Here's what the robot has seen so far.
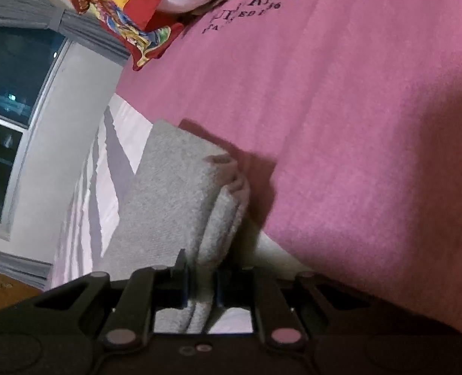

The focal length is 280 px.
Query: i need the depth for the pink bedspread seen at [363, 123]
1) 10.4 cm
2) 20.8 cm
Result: 1) 10.4 cm
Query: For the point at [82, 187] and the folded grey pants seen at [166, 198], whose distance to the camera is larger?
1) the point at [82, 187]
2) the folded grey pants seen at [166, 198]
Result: 1) the point at [82, 187]
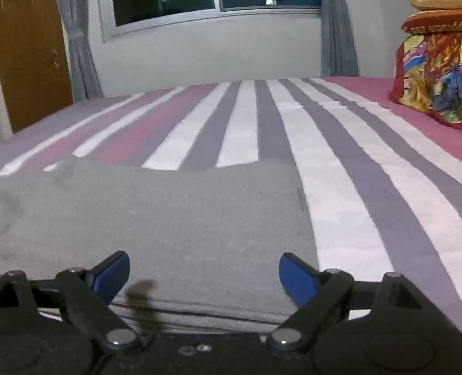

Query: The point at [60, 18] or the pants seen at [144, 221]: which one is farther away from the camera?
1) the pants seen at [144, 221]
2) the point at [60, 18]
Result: 2) the point at [60, 18]
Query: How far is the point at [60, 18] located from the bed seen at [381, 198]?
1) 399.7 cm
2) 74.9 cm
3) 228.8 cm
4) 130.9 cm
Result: 3) 228.8 cm
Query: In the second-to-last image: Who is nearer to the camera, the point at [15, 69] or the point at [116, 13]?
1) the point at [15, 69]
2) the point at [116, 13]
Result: 2) the point at [116, 13]
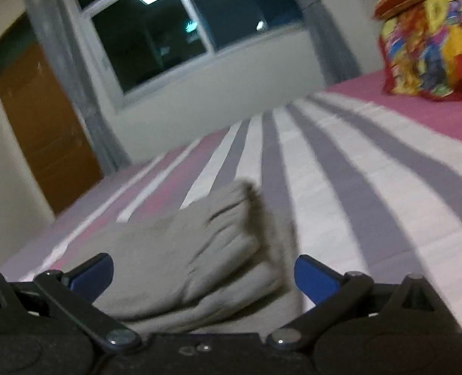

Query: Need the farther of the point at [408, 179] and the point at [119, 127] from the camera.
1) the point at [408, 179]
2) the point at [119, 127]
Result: 2) the point at [119, 127]
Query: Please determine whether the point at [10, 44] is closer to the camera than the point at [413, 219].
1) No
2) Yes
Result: 1) No
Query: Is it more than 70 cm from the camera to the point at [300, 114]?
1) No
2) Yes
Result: 2) Yes
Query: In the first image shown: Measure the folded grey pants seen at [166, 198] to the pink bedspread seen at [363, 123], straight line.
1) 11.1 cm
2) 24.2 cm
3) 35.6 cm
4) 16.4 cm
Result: 1) 11.1 cm
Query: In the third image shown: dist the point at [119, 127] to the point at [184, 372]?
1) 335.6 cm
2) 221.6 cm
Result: 2) 221.6 cm
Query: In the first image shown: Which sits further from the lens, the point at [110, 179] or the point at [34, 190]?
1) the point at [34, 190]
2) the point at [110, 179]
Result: 1) the point at [34, 190]
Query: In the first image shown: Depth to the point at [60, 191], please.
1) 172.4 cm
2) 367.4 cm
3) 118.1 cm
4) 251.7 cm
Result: 1) 172.4 cm
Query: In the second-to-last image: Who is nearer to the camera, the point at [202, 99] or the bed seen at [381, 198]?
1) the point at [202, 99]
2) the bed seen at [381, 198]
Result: 2) the bed seen at [381, 198]
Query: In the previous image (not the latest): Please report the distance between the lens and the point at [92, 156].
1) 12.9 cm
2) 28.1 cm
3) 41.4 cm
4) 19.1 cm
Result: 3) 41.4 cm
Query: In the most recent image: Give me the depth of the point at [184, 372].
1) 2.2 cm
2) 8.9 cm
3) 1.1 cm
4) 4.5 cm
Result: 4) 4.5 cm
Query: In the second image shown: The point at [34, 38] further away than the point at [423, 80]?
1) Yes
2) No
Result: 1) Yes
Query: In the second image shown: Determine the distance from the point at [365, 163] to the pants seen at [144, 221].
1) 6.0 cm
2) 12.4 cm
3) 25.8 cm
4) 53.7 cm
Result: 3) 25.8 cm
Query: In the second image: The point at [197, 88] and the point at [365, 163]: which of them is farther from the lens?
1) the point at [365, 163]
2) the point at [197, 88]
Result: 2) the point at [197, 88]
